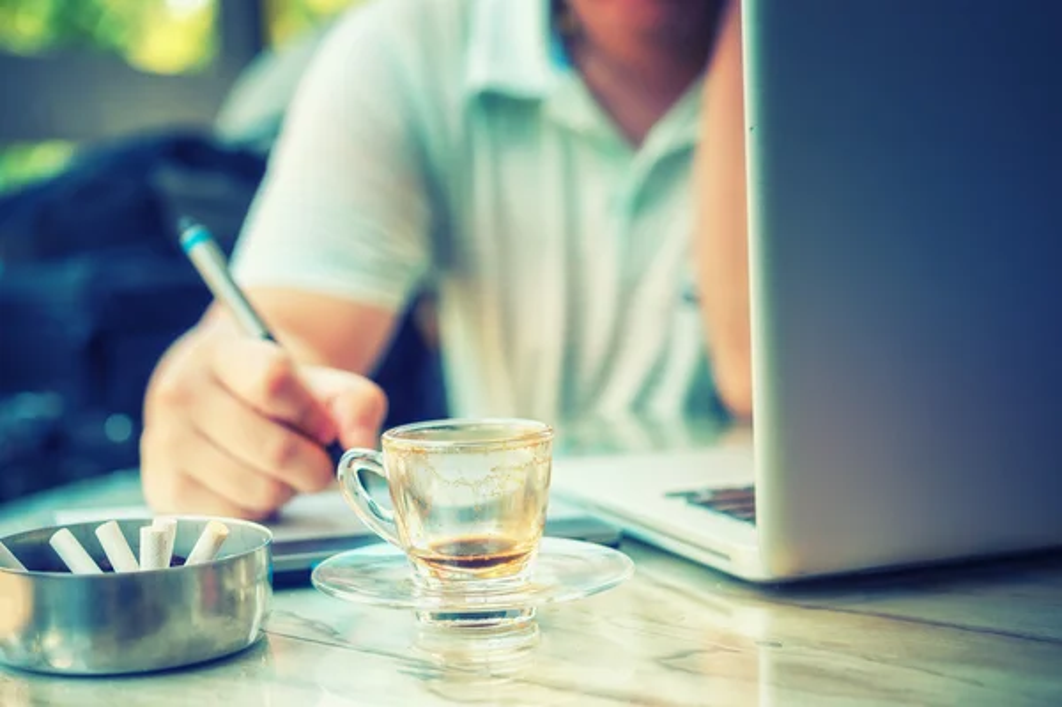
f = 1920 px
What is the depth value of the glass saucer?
Maybe 65 cm.
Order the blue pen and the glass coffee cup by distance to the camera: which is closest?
The glass coffee cup.
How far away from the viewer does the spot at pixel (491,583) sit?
That's 67 cm.
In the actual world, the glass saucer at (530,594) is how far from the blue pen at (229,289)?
roughly 27 cm
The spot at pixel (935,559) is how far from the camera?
Maybe 71 cm.
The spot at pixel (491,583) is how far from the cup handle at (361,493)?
They're about 6 cm apart.
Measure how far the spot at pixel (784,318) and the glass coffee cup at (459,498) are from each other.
I'd say 13 cm.
